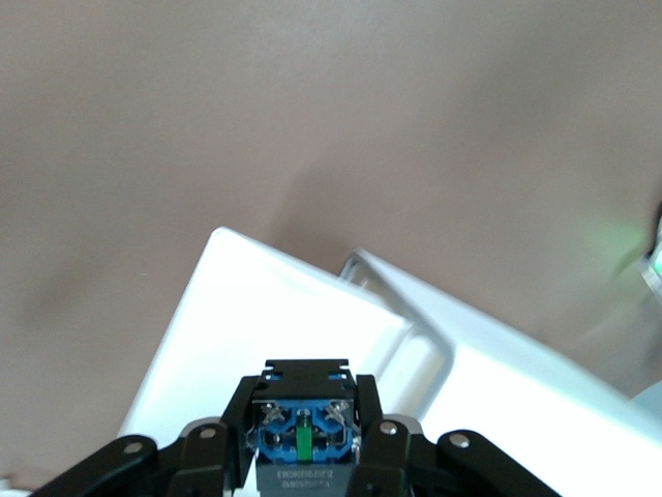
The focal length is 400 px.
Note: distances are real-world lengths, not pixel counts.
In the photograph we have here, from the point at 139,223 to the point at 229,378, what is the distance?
8.92 inches

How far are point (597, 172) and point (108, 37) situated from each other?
61.4 centimetres

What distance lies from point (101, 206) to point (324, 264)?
0.863 feet

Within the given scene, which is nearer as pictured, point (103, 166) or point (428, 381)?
point (428, 381)

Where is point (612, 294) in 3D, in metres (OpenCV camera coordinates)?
(0.417, 0.066, 0.591)

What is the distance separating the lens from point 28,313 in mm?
459

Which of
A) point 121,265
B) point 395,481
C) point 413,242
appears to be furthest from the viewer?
point 413,242

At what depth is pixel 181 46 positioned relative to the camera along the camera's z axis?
1.376ft

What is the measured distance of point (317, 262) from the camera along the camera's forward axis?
503 millimetres

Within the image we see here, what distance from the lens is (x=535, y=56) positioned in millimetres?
485

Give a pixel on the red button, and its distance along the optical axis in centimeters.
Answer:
(304,434), 13.0 centimeters

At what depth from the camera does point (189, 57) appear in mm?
423

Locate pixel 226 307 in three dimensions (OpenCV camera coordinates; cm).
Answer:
(-8.6, 4.6, 32.1)

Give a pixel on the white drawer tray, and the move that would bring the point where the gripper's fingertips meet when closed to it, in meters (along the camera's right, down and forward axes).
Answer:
(259, 331), offset (-0.050, 0.007, 0.164)

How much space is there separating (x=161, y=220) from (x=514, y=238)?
451 mm

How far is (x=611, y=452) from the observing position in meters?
0.276

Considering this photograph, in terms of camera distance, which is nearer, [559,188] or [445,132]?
[445,132]

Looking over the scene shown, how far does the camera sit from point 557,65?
1.617 feet

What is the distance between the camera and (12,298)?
17.80 inches
